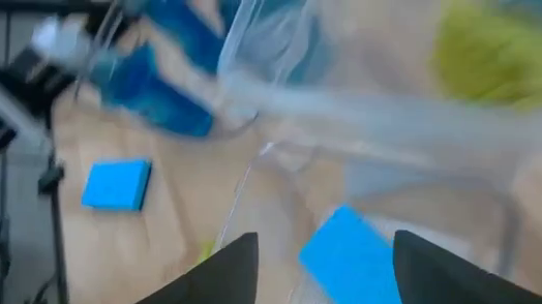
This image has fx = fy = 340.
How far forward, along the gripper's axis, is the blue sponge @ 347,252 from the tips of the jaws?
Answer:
Approximately 0.131 meters.
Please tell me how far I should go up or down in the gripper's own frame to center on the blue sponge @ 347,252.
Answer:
Down: 0.083 meters.
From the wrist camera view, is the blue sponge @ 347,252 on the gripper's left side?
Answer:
No.
